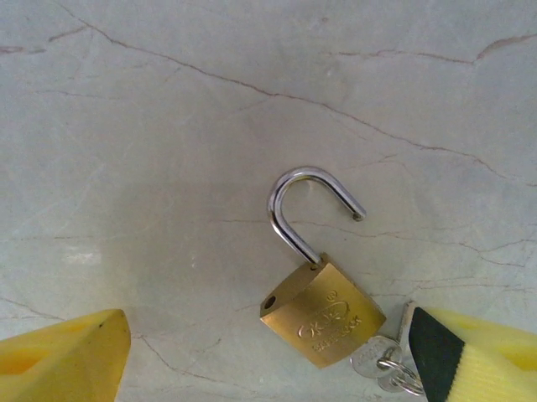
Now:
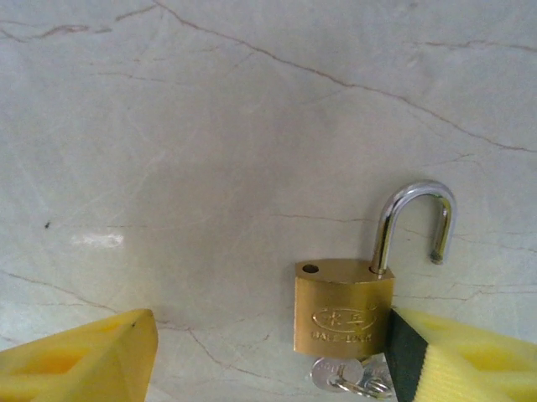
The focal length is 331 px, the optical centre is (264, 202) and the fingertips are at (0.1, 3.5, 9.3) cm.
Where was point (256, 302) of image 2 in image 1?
[205, 307]
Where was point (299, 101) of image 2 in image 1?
[228, 111]
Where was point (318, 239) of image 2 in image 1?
[259, 243]
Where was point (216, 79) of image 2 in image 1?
[147, 93]
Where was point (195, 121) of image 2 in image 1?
[131, 133]
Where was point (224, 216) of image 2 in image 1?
[166, 224]
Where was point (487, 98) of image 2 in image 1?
[402, 102]
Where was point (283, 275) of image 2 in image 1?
[228, 278]
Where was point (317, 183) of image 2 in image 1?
[252, 189]
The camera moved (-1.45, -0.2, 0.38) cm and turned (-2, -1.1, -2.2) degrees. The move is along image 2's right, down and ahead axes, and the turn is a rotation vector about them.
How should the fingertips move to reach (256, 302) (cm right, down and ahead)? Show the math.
In image 1: (205, 307)
Lens distortion: small
With the camera's turn undone = (205, 307) rotated by (2, 1.1, 2.2) degrees = (208, 292)
Parallax in x = 208 − 256 = -48 px
Pixels from centre = 208 − 264 = -56 px
Depth = (focal length × move right − pixels from centre × move ahead) / parallax = (331 × (-1.45) − (-56) × 0.38) / (-48) = (-479.95 − (-21.28)) / (-48) = -458.67 / (-48) = 9.6 cm
Right of the camera = (x − centre x) × depth / focal length = (256 − 264) × 9.6 / 331 = -0.2 cm
Down from the camera = (y − centre y) × depth / focal length = (302 − 202) × 9.6 / 331 = 2.9 cm
Offset = (right, down, depth) − fingertips = (-0.2, 2.9, 9.6) − (0.1, 3.5, 9.3) = (-0.3, -0.6, 0.3) cm
Between the fingers? maybe
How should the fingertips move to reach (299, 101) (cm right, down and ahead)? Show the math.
In image 1: (228, 111)
Lens distortion: small
With the camera's turn undone = (228, 111) rotated by (2, 1.1, 2.2) degrees = (238, 97)
Parallax in x = 238 − 299 = -61 px
Pixels from centre = 238 − 264 = -26 px
Depth = (focal length × move right − pixels from centre × move ahead) / parallax = (331 × (-1.45) − (-26) × 0.38) / (-61) = (-479.95 − (-9.88)) / (-61) = -470.07 / (-61) = 7.7 cm
Right of the camera = (x − centre x) × depth / focal length = (299 − 264) × 7.7 / 331 = 0.8 cm
Down from the camera = (y − centre y) × depth / focal length = (101 − 202) × 7.7 / 331 = -2.3 cm
Offset = (right, down, depth) − fingertips = (0.8, -2.3, 7.7) − (0.1, 3.5, 9.3) = (0.7, -5.8, -1.6) cm
Between the fingers? no
